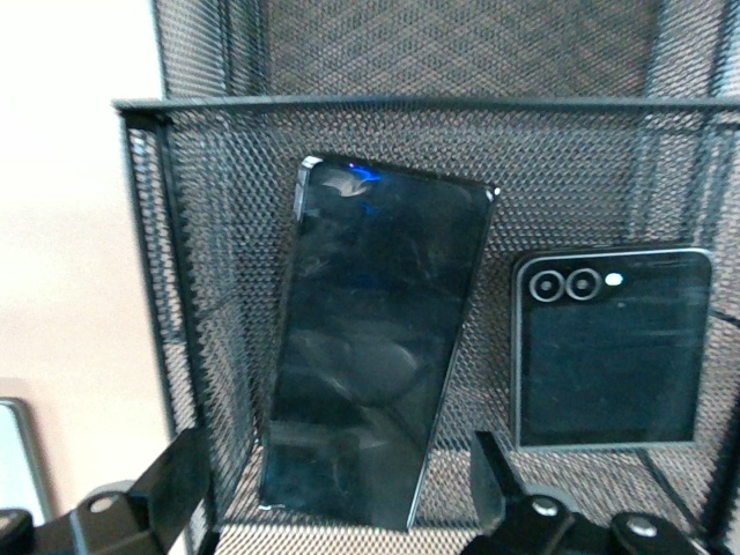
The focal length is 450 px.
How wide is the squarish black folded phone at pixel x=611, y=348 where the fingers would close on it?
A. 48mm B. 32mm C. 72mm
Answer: C.
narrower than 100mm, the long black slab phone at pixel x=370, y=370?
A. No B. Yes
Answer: B.
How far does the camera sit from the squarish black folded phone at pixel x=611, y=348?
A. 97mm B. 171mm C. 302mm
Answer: B.
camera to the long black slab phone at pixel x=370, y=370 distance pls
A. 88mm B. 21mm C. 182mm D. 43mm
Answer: C.
